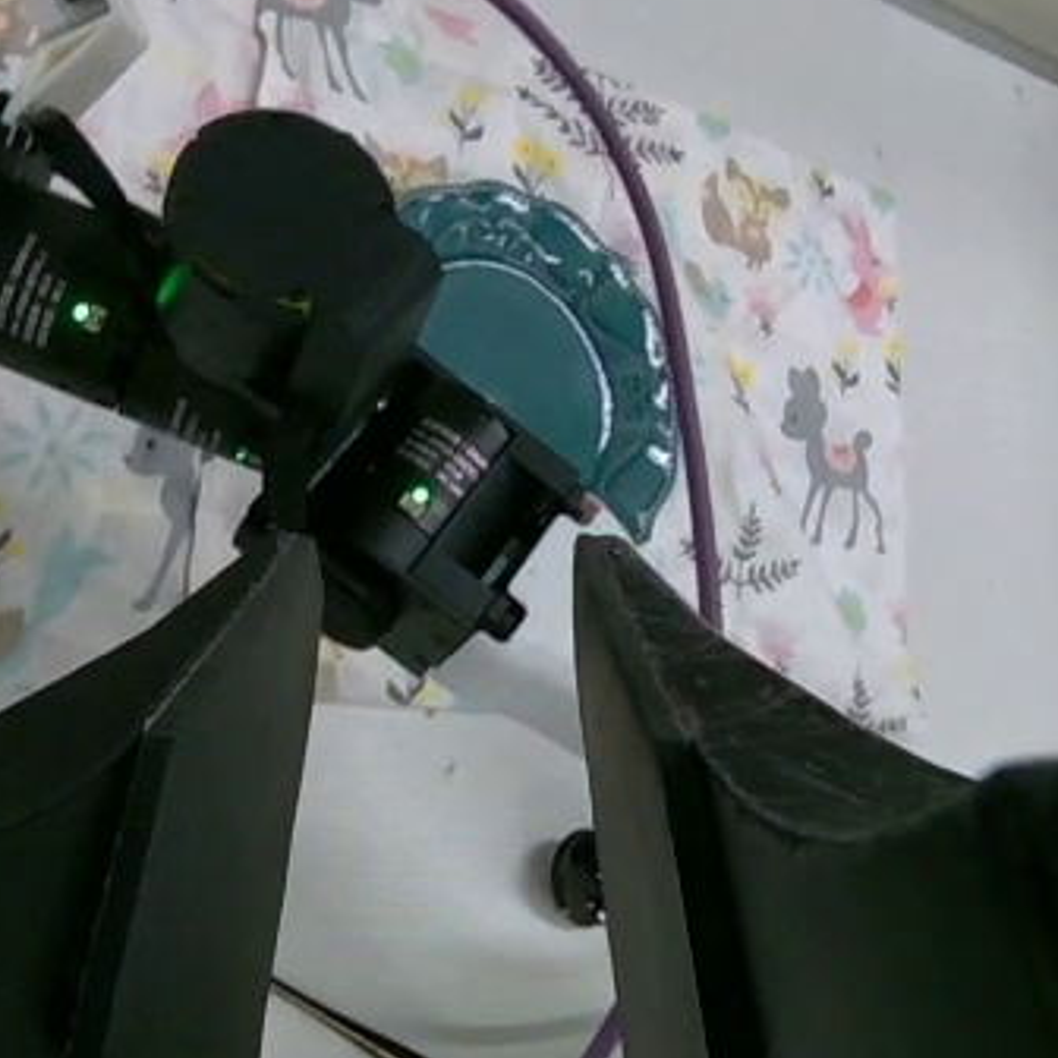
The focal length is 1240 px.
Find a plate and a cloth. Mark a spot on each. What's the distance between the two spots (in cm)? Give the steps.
Plate: pixel (546, 322), depth ≈ 61.6 cm
Cloth: pixel (284, 23), depth ≈ 58.1 cm
Difference across the image ≈ 18.7 cm
Depth difference = 61.6 − 58.1 = 3.5 cm
Total distance = √(difference across the image² + depth difference²) = √(18.7² + 3.5²) = 19.0 cm
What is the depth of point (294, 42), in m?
0.582
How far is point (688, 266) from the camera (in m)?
0.683
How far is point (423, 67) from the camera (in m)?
0.618
